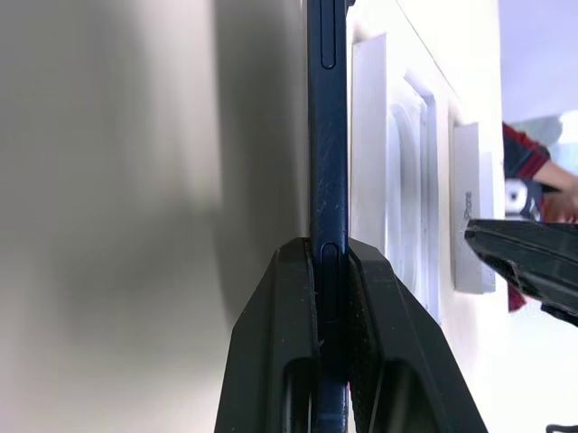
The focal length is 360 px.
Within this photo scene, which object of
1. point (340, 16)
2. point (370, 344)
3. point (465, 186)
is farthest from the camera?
point (465, 186)

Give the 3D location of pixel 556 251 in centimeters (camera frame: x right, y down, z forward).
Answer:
(9.9, 1.2, 13.0)

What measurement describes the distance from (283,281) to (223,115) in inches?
2.44

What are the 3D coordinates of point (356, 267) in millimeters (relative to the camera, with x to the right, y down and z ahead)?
(15, 11, 79)

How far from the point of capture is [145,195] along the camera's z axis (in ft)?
0.293

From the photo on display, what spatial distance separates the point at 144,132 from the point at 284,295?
0.183ft

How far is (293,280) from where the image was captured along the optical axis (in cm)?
7.2

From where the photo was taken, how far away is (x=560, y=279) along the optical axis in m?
0.131

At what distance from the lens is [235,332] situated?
0.209 ft

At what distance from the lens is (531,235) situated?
0.430ft

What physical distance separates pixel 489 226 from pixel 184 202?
0.112 metres

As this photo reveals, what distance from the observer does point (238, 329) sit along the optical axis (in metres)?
0.064

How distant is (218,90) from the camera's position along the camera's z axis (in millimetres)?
109

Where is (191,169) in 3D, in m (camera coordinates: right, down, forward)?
(-0.027, -0.014, 0.100)

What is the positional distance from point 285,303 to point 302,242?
1.12 inches

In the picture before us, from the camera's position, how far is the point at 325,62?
85mm

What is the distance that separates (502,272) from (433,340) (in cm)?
9.4

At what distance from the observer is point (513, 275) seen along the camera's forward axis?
136 mm

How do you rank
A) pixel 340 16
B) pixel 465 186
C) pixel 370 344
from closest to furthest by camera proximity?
pixel 370 344 → pixel 340 16 → pixel 465 186

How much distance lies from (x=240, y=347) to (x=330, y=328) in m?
0.026

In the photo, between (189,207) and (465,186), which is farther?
(465,186)

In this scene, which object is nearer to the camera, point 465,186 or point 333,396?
point 333,396
